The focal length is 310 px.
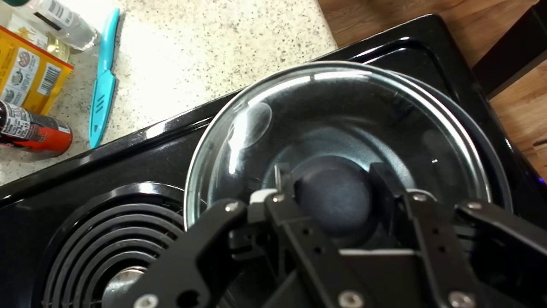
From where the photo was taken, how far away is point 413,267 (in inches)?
3.60

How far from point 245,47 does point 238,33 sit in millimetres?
24

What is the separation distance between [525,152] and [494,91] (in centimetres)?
49.2

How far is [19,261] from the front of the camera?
0.351 meters

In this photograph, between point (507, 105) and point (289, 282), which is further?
point (507, 105)

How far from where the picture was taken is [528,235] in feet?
0.339

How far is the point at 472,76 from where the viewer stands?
298 mm

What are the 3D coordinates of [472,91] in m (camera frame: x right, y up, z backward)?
(0.185, 0.060, -0.296)

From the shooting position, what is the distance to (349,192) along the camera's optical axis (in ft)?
0.523

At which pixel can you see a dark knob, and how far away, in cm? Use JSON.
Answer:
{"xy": [333, 196], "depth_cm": 16.0}

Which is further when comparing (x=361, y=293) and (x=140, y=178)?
(x=140, y=178)

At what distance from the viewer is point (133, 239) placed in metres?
0.315

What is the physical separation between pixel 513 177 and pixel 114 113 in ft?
1.489

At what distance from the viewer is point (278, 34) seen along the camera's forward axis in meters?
0.400

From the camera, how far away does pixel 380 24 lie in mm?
1291

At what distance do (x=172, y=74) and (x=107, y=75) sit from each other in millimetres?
89

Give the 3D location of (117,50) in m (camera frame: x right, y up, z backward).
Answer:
(-0.219, 0.145, -0.435)

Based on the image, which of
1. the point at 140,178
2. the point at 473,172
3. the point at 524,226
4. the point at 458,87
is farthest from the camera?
the point at 140,178
